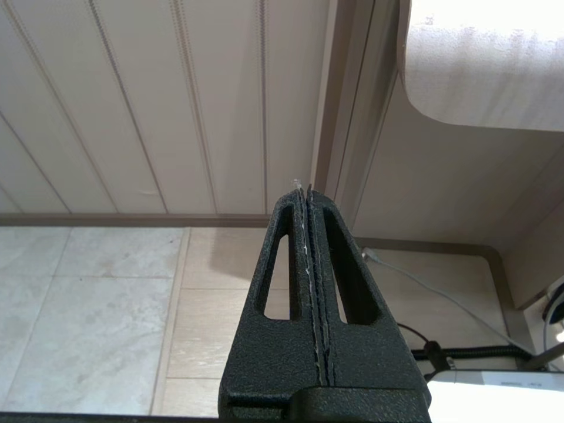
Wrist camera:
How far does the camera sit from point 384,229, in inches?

37.7 inches

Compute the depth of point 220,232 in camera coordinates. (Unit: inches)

40.2 inches

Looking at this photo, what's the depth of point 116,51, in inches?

24.8 inches

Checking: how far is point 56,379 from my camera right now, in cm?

78.2 centimetres

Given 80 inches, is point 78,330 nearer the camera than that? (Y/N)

Y

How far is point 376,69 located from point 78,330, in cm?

82.5 centimetres

